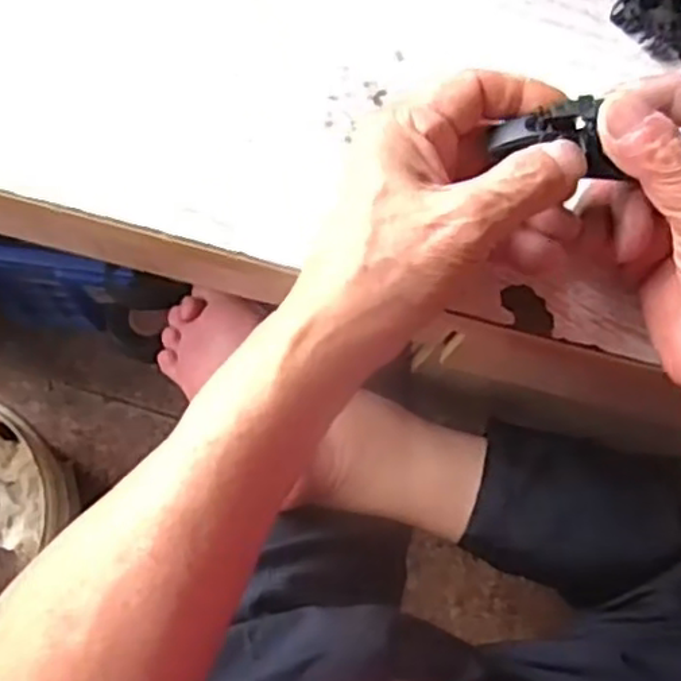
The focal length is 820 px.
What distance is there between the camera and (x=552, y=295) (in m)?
0.38

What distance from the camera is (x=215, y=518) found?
31.0cm

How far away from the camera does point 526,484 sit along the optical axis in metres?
0.57

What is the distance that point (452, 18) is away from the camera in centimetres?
41.1

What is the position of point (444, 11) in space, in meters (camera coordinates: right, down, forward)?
(0.052, -0.167, 0.412)

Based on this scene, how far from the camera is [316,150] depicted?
1.282ft

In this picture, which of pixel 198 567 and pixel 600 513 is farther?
pixel 600 513

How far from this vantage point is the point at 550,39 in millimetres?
409

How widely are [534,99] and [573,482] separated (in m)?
0.32

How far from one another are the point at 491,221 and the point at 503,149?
49mm

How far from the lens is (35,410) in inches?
43.92

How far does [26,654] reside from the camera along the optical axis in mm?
296

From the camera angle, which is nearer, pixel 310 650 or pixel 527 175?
pixel 527 175

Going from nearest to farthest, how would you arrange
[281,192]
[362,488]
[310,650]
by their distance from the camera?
[281,192], [310,650], [362,488]

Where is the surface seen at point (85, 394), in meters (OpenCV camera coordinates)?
(-0.356, 0.075, 1.118)

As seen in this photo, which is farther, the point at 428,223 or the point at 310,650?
the point at 310,650

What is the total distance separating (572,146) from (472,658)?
0.925ft

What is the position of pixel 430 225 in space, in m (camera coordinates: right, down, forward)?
(0.032, -0.042, 0.298)

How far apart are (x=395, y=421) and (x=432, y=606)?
0.60 m

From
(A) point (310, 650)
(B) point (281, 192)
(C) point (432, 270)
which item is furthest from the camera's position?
(A) point (310, 650)

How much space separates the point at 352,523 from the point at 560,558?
0.14 metres

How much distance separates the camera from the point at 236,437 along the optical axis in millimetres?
305

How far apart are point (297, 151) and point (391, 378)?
0.975ft
